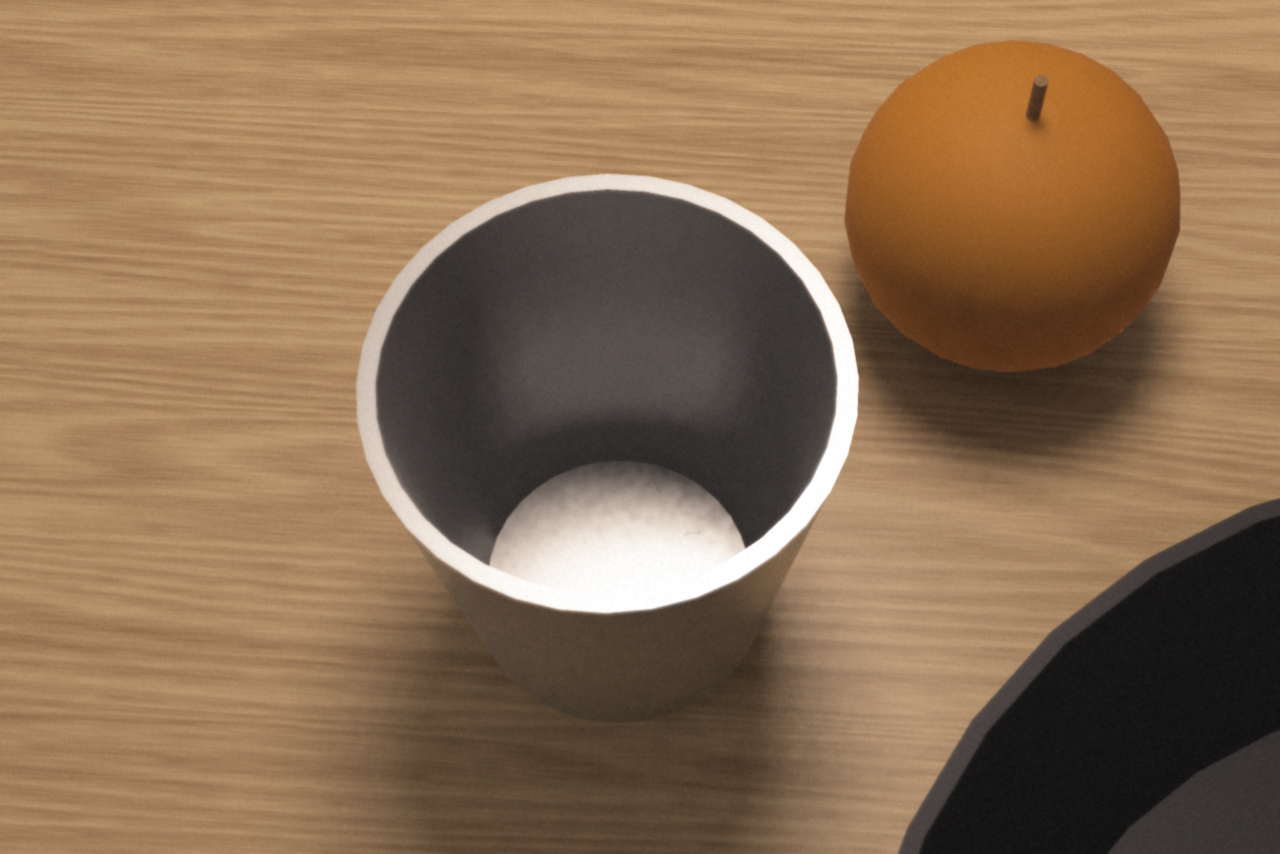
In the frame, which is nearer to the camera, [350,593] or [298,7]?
[350,593]

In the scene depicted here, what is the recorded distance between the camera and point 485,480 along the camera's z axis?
390 mm

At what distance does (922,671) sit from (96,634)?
154 millimetres

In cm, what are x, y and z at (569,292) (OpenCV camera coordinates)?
(-1.2, -2.3, 36.9)

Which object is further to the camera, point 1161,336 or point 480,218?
point 1161,336

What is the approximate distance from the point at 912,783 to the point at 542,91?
17.0 centimetres

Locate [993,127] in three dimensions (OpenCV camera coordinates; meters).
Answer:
(0.063, -0.054, 0.380)

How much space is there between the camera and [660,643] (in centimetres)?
33.7

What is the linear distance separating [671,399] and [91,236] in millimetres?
134

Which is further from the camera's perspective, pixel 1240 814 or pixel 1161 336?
pixel 1161 336

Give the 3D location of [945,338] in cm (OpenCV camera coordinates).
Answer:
(5.7, -1.6, 39.4)

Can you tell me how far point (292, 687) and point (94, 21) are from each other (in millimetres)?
166

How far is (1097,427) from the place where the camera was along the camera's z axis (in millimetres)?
416

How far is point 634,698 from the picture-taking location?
1.216ft

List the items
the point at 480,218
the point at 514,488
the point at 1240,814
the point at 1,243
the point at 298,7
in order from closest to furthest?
the point at 480,218
the point at 1240,814
the point at 514,488
the point at 1,243
the point at 298,7

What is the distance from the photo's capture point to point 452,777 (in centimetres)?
38.4

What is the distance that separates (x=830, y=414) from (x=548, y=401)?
0.072m

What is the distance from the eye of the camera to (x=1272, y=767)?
37.8 cm

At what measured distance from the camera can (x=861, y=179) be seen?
396mm

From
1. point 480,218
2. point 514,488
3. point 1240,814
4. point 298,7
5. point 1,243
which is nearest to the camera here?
point 480,218

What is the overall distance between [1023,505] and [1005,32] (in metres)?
0.115

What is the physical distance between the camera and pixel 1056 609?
1.306 ft

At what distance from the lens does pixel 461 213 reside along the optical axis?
443mm
